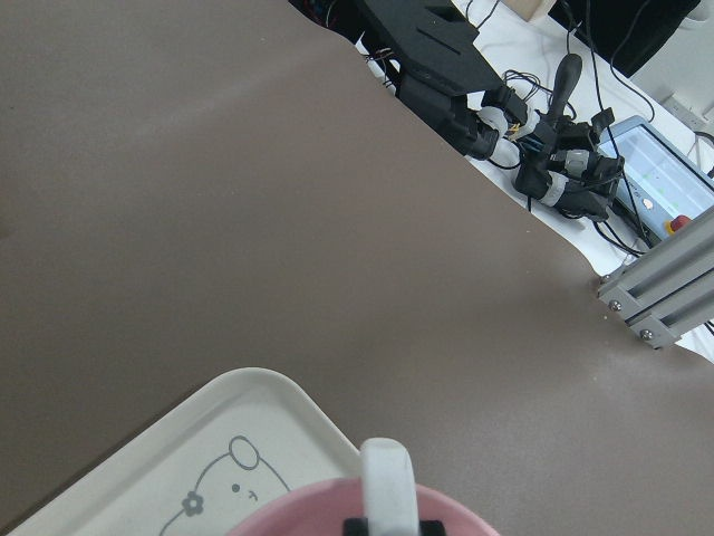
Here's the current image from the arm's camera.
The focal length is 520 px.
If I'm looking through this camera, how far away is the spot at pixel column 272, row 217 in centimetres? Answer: 35.8cm
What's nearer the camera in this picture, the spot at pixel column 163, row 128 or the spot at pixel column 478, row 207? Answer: The spot at pixel column 163, row 128
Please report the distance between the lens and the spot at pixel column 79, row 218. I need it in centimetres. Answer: 30.6cm
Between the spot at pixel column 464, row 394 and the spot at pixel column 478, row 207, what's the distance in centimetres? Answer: 17.5cm
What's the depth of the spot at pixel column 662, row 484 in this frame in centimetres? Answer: 35.5cm
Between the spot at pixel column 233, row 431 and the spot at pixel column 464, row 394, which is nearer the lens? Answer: The spot at pixel column 233, row 431
